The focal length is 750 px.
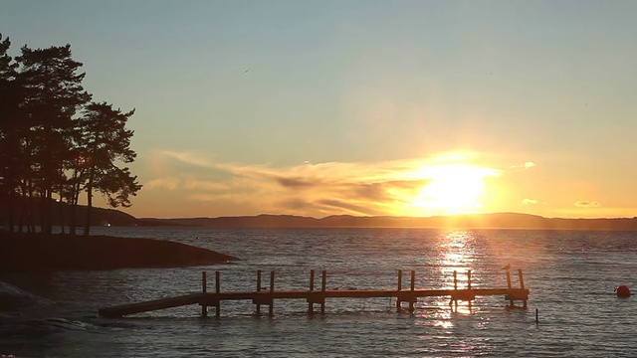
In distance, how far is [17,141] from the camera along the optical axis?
6456 cm

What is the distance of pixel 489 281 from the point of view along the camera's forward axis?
77.7 m

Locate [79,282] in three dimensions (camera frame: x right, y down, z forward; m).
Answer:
(-19.39, 8.43, 61.12)

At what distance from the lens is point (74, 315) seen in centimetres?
4066

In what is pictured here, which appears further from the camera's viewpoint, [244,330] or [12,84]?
[12,84]

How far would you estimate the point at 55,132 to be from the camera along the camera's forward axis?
7200 centimetres

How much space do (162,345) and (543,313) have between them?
26262 mm

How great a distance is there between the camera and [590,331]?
137 feet

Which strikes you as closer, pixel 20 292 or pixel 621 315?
pixel 20 292

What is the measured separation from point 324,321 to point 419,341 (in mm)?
8181

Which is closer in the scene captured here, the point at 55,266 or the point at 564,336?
the point at 564,336

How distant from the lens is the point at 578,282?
246 ft

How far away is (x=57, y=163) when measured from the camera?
72312mm

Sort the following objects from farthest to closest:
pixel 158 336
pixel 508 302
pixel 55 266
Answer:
pixel 55 266
pixel 508 302
pixel 158 336

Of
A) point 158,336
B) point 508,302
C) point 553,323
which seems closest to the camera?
point 158,336

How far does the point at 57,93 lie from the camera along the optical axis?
72438 millimetres

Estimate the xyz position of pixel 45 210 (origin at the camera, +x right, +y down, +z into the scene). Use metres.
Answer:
(-27.38, 3.14, 75.62)

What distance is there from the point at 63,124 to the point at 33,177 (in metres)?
5.63

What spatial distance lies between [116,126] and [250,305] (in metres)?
34.2

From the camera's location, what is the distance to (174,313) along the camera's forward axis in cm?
4622

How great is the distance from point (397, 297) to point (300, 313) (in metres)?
6.70

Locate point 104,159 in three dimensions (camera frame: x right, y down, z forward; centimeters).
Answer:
(-2183, -198, 7681)

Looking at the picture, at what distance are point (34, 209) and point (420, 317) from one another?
49.1m
